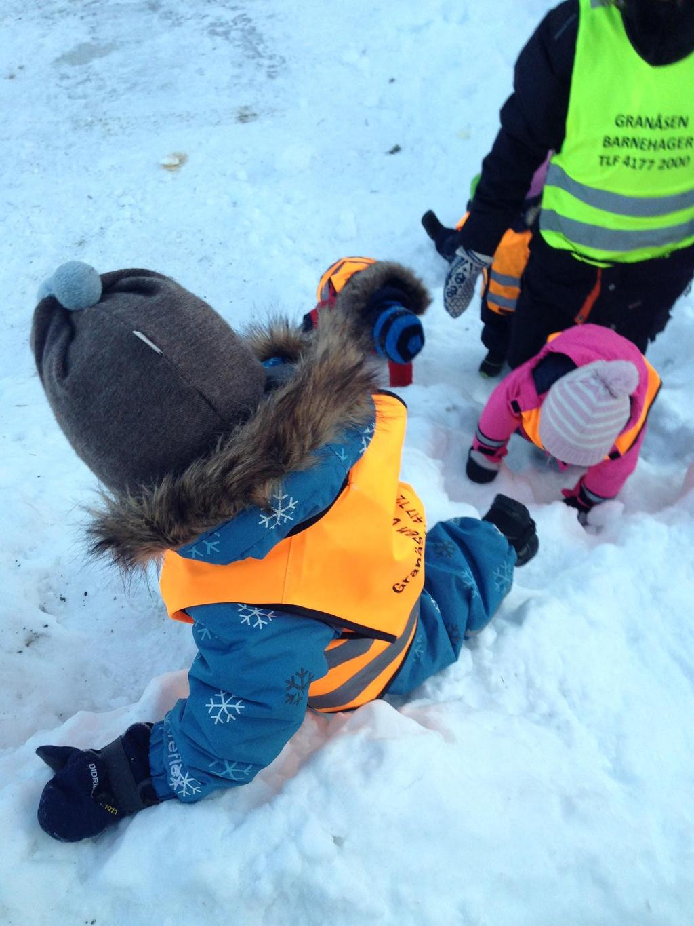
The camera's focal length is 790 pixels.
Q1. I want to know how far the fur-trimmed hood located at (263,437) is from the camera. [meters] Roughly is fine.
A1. 0.71 meters

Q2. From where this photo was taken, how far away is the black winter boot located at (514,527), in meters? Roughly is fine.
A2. 1.19 meters

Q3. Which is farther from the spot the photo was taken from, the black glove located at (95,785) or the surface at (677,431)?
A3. the surface at (677,431)

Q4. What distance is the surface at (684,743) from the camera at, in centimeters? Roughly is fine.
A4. 94 centimeters

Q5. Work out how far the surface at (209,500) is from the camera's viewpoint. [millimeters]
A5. 696 millimeters

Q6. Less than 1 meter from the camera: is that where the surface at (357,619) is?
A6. yes

